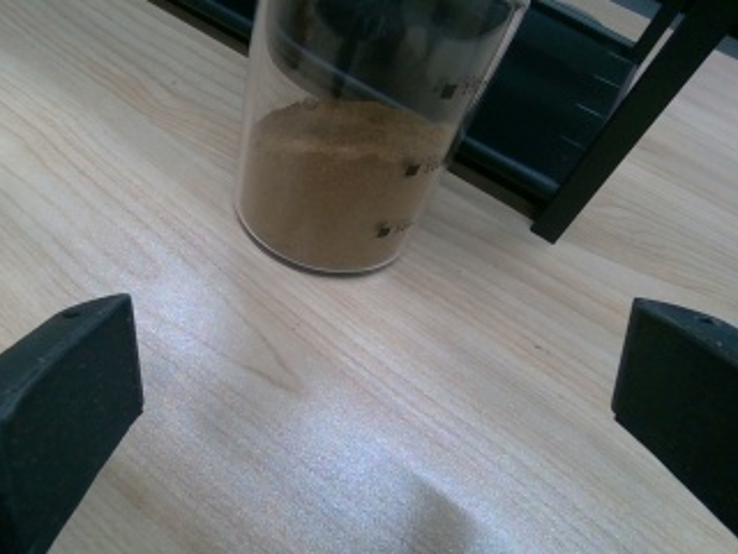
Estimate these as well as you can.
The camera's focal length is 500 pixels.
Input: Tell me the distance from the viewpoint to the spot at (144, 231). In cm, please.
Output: 10
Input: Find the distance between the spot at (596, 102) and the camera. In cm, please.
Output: 17
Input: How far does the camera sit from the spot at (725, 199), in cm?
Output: 18
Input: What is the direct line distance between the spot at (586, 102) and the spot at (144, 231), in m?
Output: 0.15
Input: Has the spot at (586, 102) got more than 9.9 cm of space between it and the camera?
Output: Yep
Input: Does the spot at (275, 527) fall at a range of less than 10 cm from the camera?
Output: Yep
